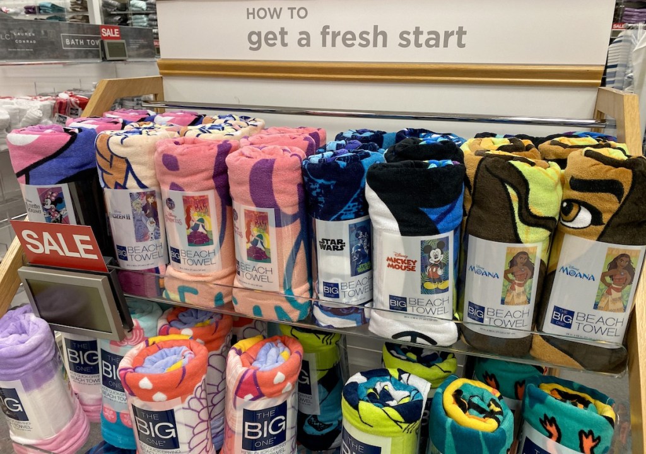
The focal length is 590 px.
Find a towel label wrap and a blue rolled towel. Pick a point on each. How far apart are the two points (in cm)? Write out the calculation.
Towel label wrap: at (501, 287), depth: about 108.2 cm
Blue rolled towel: at (340, 233), depth: about 114.0 cm
Offset across the image: about 30.6 cm
Depth offset = 114.0 - 108.2 = 5.8 cm
Straight-line distance = sqrt(offset across the image^2 + depth offset^2) = sqrt(30.6^2 + 5.8^2) = 31.1 cm
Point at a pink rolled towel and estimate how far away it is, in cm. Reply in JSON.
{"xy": [270, 232], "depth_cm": 116.8}
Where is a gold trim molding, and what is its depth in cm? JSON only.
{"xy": [389, 72], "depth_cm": 166.7}
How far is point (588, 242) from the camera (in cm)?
102.8
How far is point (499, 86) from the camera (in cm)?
158.8
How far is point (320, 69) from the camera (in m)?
1.729
